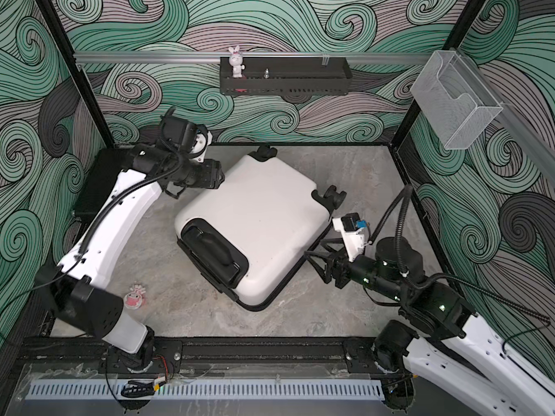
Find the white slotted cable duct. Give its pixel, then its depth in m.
(102, 389), 0.709 m
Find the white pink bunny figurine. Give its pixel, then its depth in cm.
(235, 58), 90.1 cm
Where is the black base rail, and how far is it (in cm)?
(174, 355), 74.4 cm
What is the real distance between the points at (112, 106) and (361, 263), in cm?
101.5
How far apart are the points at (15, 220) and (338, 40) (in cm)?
104.6
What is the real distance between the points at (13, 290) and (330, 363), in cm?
80.9
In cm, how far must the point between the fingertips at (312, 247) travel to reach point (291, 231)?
6.7
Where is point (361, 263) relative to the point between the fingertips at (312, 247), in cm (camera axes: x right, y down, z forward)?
7.2, 0.6, -10.0
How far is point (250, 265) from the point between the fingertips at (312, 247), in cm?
15.1
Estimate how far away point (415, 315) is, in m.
0.500
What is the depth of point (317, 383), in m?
0.714
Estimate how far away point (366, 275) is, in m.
0.581
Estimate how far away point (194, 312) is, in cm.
82.0
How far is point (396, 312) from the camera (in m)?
0.820
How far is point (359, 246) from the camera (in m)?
0.608
